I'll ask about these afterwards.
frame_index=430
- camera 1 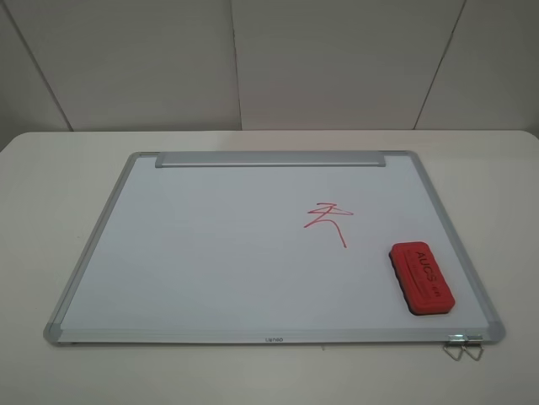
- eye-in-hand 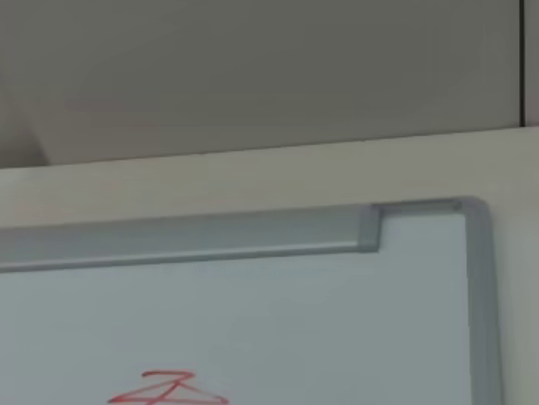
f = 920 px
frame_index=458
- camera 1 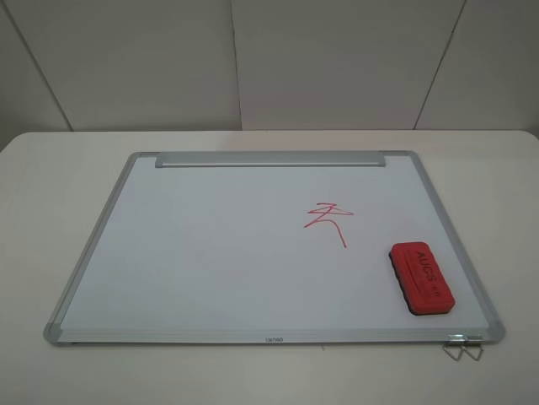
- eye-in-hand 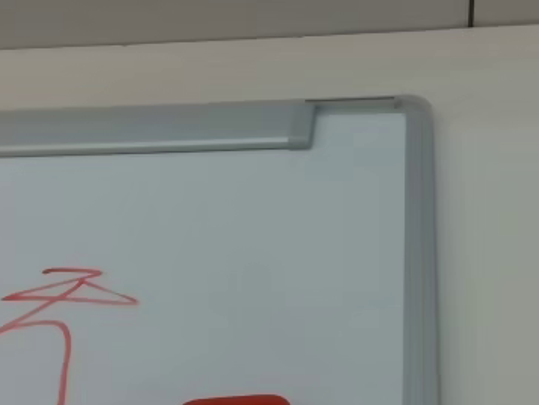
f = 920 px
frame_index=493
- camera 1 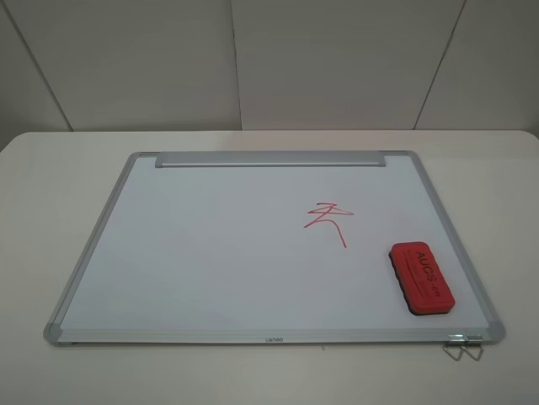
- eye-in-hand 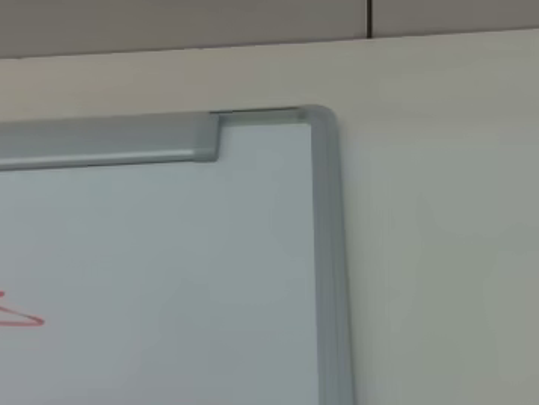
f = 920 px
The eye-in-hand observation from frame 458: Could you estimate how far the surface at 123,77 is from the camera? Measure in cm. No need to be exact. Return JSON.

{"result_cm": 67}

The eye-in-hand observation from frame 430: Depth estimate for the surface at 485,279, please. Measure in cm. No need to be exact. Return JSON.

{"result_cm": 58}

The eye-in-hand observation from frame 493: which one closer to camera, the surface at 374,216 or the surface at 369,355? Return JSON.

{"result": "surface at 369,355"}

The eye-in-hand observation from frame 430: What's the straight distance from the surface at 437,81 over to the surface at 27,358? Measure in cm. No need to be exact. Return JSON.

{"result_cm": 35}

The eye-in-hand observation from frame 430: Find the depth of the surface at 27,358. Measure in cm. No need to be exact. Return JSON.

{"result_cm": 61}

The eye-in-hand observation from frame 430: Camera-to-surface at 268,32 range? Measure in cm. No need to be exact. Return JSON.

{"result_cm": 68}

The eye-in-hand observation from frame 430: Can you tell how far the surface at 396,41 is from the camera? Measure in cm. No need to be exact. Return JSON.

{"result_cm": 67}

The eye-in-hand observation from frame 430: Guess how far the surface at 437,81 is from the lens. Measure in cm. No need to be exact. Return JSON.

{"result_cm": 69}

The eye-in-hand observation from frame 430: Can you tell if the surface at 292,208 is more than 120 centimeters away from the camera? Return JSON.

{"result": false}

